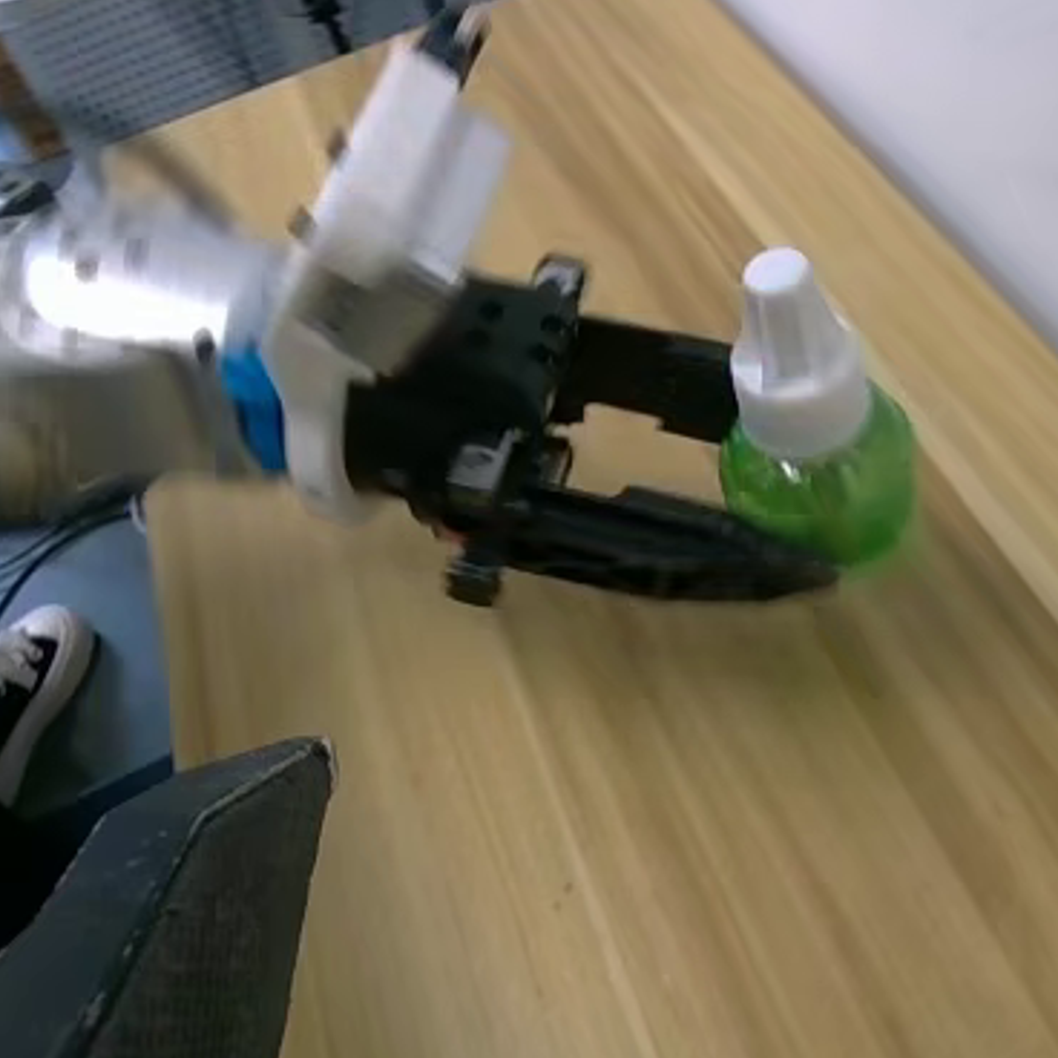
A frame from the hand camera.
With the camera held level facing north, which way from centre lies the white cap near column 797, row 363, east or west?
east

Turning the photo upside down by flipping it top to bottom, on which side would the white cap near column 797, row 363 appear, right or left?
right

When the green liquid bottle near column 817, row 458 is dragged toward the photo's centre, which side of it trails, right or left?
right

